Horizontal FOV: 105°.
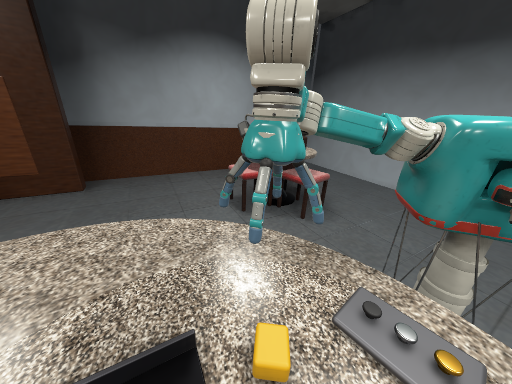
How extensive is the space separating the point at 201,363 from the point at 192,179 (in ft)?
11.65

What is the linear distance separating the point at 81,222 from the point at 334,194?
135.44 inches

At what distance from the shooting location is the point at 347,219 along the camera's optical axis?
8.179 feet

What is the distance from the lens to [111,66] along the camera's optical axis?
9.869 ft

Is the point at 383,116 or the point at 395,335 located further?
the point at 383,116

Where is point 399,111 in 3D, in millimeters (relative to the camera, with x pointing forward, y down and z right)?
(3440, -1414, 2521)

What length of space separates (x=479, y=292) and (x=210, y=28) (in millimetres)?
4847

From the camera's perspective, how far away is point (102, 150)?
10.740ft

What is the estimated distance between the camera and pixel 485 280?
1619 mm

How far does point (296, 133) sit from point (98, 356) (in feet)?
1.61

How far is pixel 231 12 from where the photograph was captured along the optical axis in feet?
11.56

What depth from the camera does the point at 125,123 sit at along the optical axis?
10.929 feet

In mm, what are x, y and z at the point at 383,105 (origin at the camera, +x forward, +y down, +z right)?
(3651, -1613, 2377)

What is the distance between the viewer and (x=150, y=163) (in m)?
3.69

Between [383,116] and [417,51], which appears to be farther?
[417,51]

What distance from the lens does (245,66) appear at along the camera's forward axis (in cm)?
395.7

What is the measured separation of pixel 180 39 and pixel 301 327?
4.29 meters

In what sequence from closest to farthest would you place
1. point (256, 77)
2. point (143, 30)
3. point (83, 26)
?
1. point (256, 77)
2. point (83, 26)
3. point (143, 30)

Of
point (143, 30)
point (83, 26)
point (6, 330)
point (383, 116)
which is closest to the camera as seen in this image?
point (6, 330)

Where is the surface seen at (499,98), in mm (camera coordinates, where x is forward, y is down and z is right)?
(2473, -1181, 3075)

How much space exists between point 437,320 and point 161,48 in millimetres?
4314

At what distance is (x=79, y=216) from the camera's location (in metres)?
2.25

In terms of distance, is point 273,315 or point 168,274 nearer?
point 273,315
